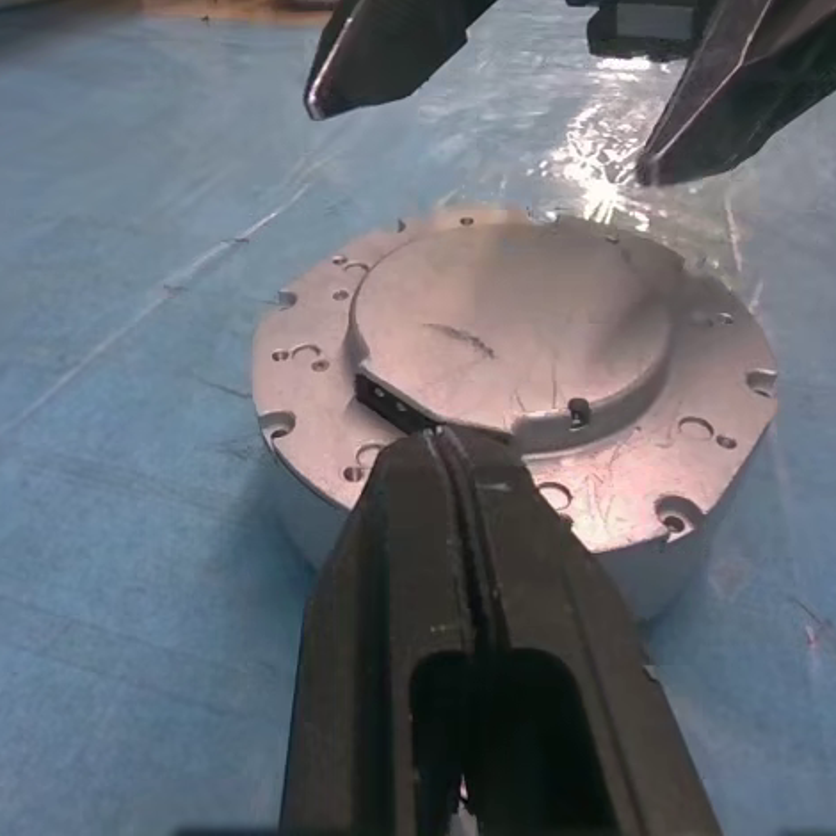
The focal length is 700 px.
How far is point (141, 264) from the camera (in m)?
0.238
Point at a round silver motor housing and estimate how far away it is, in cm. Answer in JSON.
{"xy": [564, 337], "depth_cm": 12.3}
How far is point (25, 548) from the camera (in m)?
0.142
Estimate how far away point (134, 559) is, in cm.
13.9
